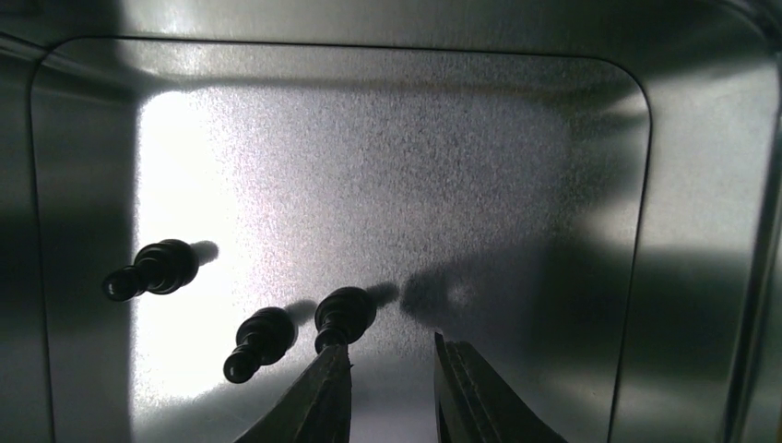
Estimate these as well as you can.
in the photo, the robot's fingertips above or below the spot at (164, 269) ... Below.
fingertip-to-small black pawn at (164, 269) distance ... 73 mm.
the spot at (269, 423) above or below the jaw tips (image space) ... Below.
